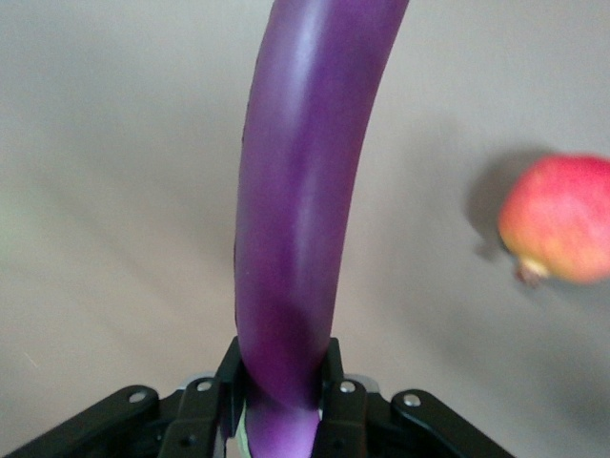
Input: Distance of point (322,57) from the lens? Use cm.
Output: The camera is separated from point (322,57) by 8 centimeters.
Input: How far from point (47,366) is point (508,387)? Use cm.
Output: The direct distance between point (508,387) and point (47,366) works out to 46 centimeters.
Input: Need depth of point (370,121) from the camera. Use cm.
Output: The z-distance from the camera to point (370,121) is 28 centimeters.
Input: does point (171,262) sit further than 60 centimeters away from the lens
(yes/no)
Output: No
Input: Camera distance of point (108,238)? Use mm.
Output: Seen from the camera, point (108,238) lies at a depth of 351 millimeters.
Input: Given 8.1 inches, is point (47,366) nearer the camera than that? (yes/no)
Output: No
